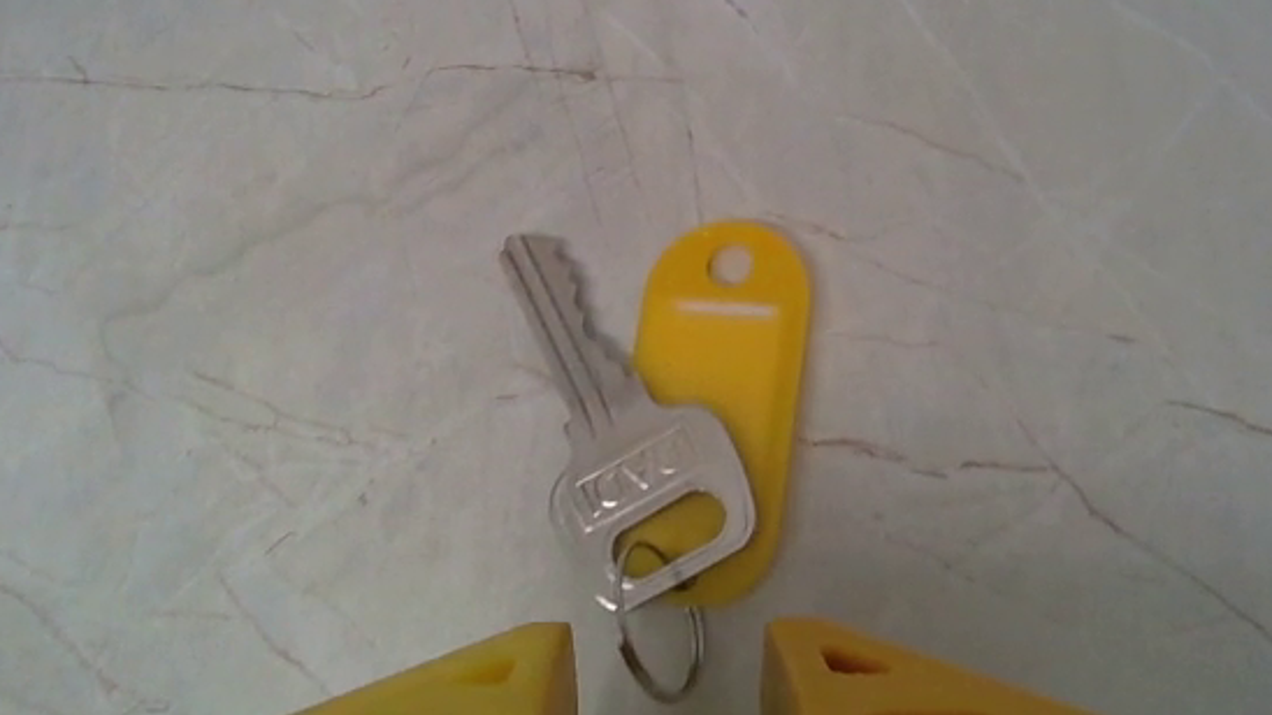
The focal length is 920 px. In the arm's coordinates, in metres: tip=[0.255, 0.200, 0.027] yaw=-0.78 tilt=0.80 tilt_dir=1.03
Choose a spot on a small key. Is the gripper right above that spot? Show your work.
Small key: pixel (644, 453)
Spot straight below the gripper: (697, 665)
Error right in the image ~ -0.006 m
Error up in the image ~ 0.025 m
Image right, in the arm's axes = (cos(yaw), sin(yaw)) = (cos(-0.78), sin(-0.78)) = (0.711, -0.703)
Image up, in the arm's axes = (-sin(yaw), cos(yaw)) = (0.703, 0.711)
Move = error right * image right + error up * image up = -0.006 * (0.711, -0.703) + 0.025 * (0.703, 0.711) = (0.013, 0.022) m
Target = tip + move = (0.255, 0.200) + (0.013, 0.022) = (0.268, 0.222) m
Distance to move = sqrt(0.013**2 + 0.022**2) = 0.026 m
Lined up (within 0.02 m)? 0.026 >= 0.02, so no
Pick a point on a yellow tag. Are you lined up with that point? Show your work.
Yellow tag: pixel (725, 307)
Spot straight below the gripper: (697, 665)
Error right in the image ~ 0.006 m
Error up in the image ~ 0.044 m
Image right, in the arm's axes = (cos(yaw), sin(yaw)) = (cos(-0.78), sin(-0.78)) = (0.711, -0.703)
Image up, in the arm's axes = (-sin(yaw), cos(yaw)) = (0.703, 0.711)
Move = error right * image right + error up * image up = 0.006 * (0.711, -0.703) + 0.044 * (0.703, 0.711) = (0.035, 0.027) m
Target = tip + move = (0.255, 0.200) + (0.035, 0.027) = (0.290, 0.227) m
Distance to move = sqrt(0.035**2 + 0.027**2) = 0.044 m
Lined up (within 0.02 m)? 0.044 >= 0.02, so no
